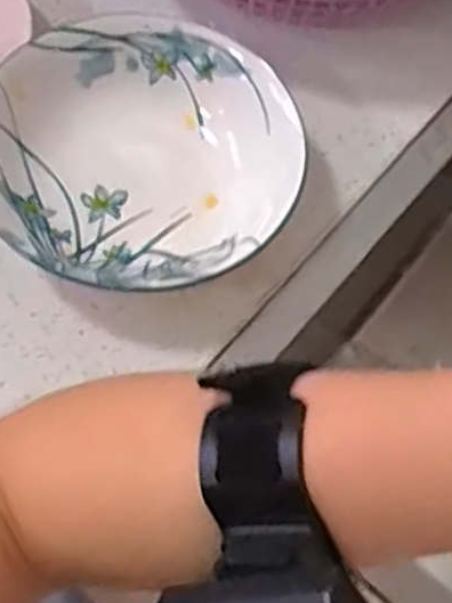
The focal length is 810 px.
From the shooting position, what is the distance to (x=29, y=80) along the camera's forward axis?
0.44 meters

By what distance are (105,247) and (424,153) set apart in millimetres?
204

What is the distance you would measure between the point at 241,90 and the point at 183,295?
4.87 inches

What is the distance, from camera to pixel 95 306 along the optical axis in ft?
1.42

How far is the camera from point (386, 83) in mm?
508

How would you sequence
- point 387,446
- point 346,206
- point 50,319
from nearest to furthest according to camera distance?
point 387,446 < point 50,319 < point 346,206

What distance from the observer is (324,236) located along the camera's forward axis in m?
0.47

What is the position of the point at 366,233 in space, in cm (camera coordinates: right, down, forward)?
(8.0, -4.0, 46.5)

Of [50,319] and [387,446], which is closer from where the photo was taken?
[387,446]

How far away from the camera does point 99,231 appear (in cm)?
43.6

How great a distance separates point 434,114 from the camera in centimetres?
50.6

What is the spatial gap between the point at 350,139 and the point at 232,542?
0.29 metres

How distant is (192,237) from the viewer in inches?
17.49

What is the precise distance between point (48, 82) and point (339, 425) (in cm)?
28.4

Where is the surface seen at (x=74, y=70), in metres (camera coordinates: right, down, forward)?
(-0.087, -0.134, 0.455)

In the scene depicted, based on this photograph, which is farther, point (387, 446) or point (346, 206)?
point (346, 206)

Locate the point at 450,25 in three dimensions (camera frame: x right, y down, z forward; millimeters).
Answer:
(152, -188, 539)

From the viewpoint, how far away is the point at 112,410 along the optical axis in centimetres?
30.5

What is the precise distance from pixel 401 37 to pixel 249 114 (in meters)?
0.15

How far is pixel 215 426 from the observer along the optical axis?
27.9 cm

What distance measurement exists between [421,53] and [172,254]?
9.02 inches

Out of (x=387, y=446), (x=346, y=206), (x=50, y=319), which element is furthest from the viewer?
(x=346, y=206)
